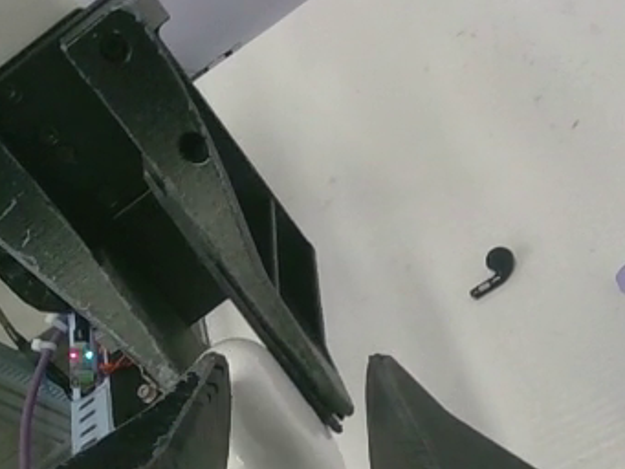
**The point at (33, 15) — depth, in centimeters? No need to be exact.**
20 cm

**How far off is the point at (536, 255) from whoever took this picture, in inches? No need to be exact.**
16 in

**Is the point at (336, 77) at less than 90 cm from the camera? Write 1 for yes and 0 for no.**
1

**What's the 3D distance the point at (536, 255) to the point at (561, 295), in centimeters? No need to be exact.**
3 cm

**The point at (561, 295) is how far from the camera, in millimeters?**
374 mm

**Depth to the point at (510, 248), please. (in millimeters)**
406 mm

